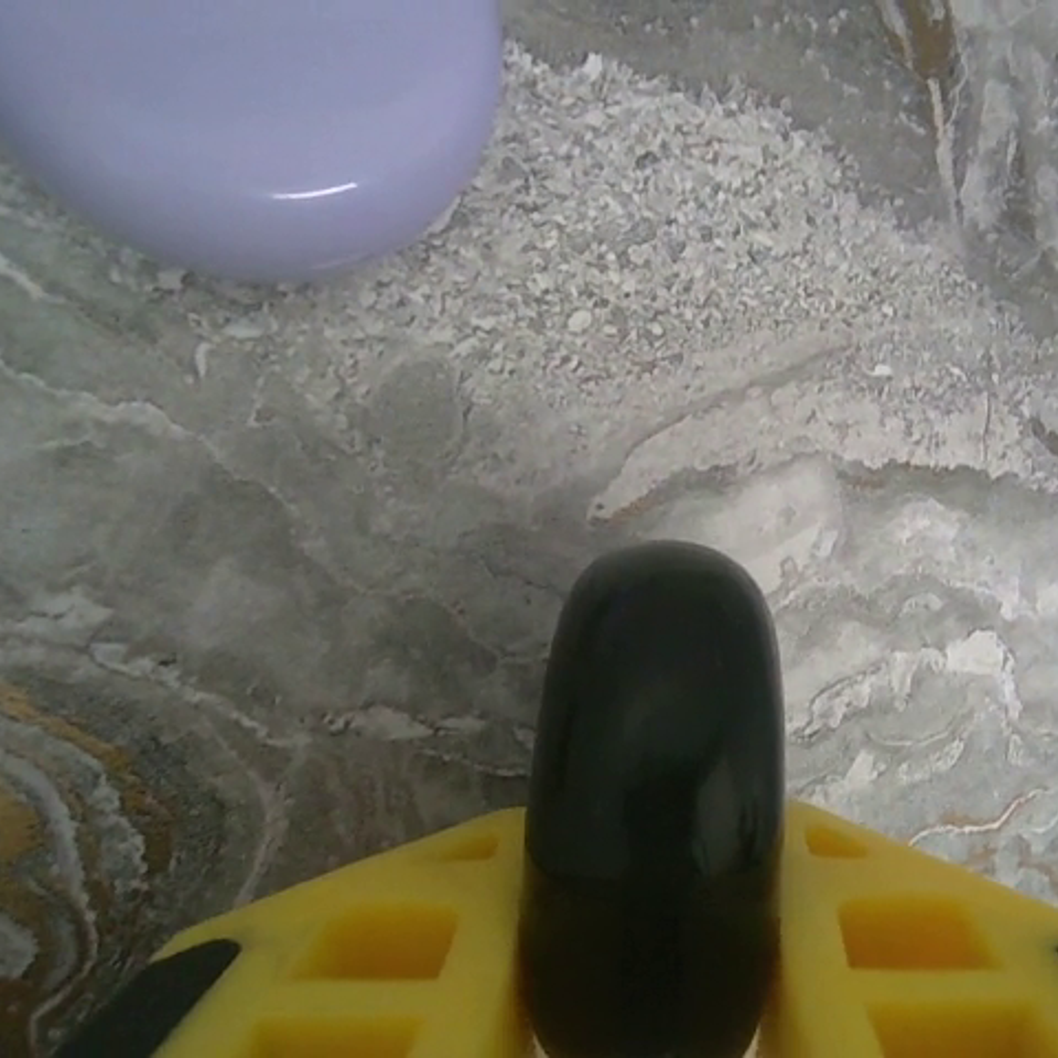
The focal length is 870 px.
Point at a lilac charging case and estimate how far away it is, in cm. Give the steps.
Pixel: (241, 137)
Edges: (1, 139), (486, 139)
Size in the image = 486 − 1 = 485 px
Physical size ≈ 4.3 cm
Depth = focal length × physical size / size in the image = 870 × 4.3 / 485 = 7.7 cm
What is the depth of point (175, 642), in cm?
8.9
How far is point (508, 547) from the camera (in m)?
0.105
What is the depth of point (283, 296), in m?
0.095
